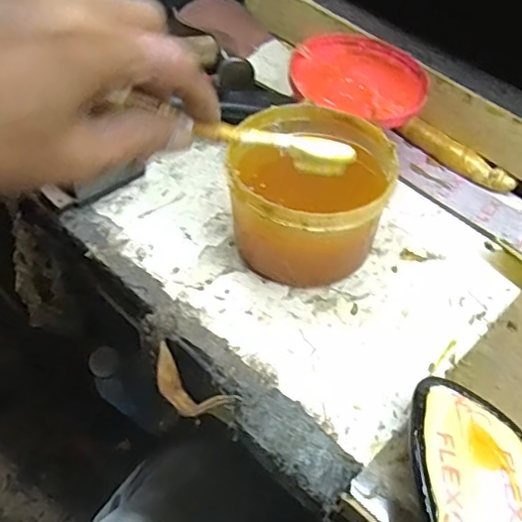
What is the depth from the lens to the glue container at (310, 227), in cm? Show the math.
Edges: (310, 104), (310, 287)
True size across the view ≈ 13.9 cm
Size in pixels = 287 - 104 = 183 px
Focal length ≈ 570 px
Depth = focal length * true size / size in pixels = 570 * 13.9 / 183 = 43.3 cm
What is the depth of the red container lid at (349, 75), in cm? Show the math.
Edges: (291, 54), (426, 100)
True size across the view ≈ 12.1 cm
Size in pixels = sqrt((426 - 291)^2 + (100 - 54)^2) = 143 px
Depth = focal length * true size / size in pixels = 570 * 12.1 / 143 = 48.2 cm
